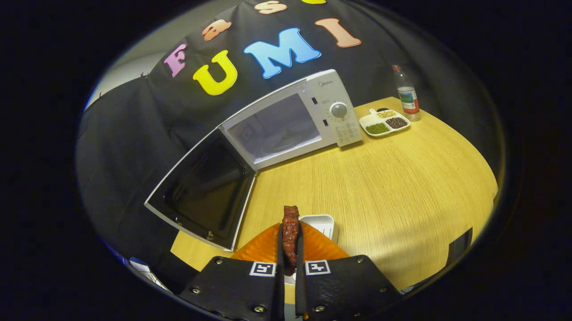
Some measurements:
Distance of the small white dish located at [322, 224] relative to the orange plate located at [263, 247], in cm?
18.7 centimetres
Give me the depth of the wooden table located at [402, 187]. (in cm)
22.3 centimetres
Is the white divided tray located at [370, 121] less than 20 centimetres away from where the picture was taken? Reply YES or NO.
NO
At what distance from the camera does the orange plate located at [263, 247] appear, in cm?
9.0 centimetres
